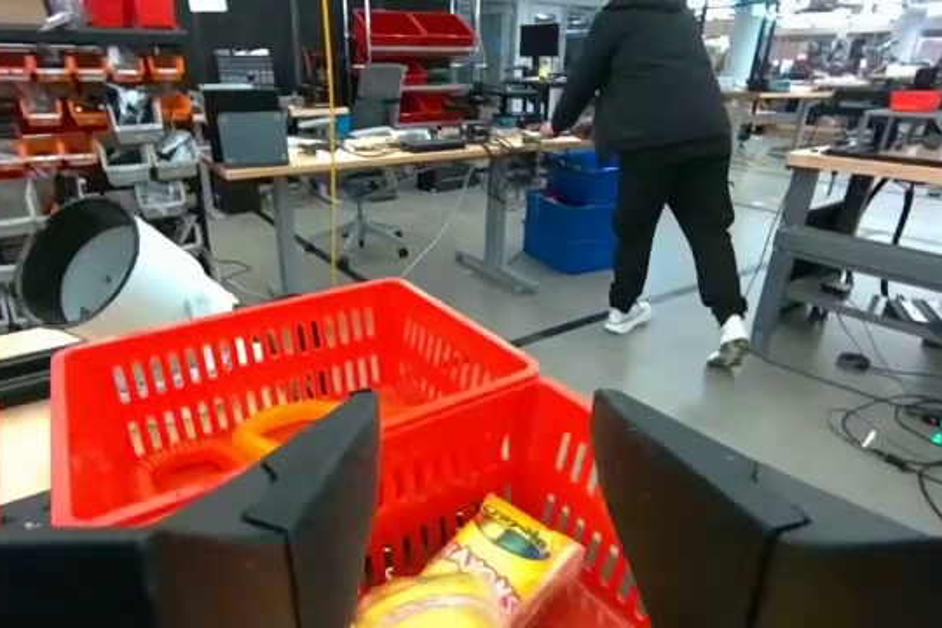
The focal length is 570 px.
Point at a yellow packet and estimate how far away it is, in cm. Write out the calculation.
Location: (518, 555)
Endpoints: (457, 533), (555, 590)
Size in pixels = √((555 − 457)² + (590 − 533)²) = 113 px
Real size ≈ 3.3 cm
Depth = focal length × real size / size in pixels = 570 × 3.3 / 113 = 16.6 cm
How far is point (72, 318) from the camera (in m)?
0.46
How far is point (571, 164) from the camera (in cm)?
332.4
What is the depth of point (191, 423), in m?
0.25
